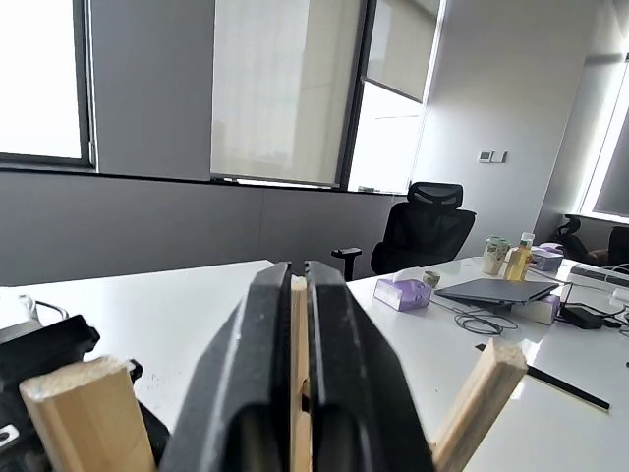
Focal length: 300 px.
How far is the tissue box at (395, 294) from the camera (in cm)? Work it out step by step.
Physical size ≈ 14.6 cm
Edge pixels: (374, 294), (429, 296)
Size in pixels = √((429 - 374)² + (296 - 294)²) = 55 px
Distance from the camera = focal length × physical size / size in pixels = 300 × 14.6 / 55 = 79.6 cm
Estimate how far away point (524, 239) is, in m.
1.108
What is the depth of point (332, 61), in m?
1.840
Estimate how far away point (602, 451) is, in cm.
41.1
